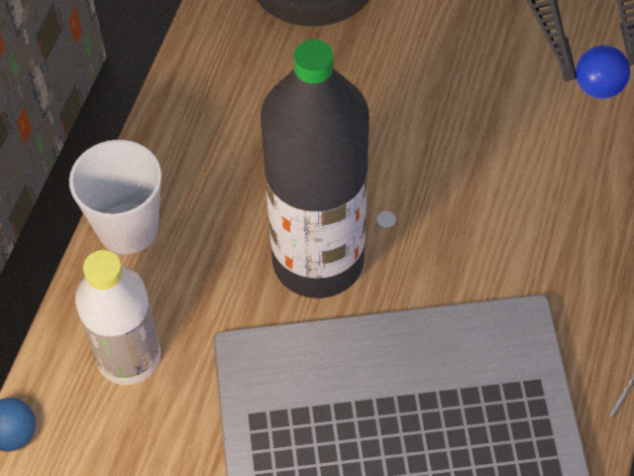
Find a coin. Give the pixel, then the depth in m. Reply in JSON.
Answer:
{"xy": [386, 219], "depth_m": 1.336}

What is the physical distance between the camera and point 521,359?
4.095 feet

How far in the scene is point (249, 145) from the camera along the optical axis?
1384 millimetres

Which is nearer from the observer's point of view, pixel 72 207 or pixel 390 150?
pixel 390 150

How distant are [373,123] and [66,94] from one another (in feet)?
2.98

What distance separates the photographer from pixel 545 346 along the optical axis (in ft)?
4.12

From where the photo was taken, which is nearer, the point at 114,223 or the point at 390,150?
the point at 114,223

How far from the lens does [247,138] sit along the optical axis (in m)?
1.39

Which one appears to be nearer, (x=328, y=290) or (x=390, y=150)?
(x=328, y=290)

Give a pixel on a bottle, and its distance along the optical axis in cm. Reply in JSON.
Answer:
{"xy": [117, 319], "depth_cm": 115.1}

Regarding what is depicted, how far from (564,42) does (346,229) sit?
248 millimetres

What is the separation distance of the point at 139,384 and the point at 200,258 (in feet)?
0.46

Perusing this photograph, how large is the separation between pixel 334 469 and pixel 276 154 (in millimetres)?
285

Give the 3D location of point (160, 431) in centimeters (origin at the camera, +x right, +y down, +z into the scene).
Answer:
(-13.9, 17.2, 123.0)

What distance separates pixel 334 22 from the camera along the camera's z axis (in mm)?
1455

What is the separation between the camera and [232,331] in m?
1.27

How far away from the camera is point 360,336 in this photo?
126.2 centimetres

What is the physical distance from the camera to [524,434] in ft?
3.97

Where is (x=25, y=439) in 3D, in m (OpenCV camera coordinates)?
(-0.253, 0.175, 1.199)
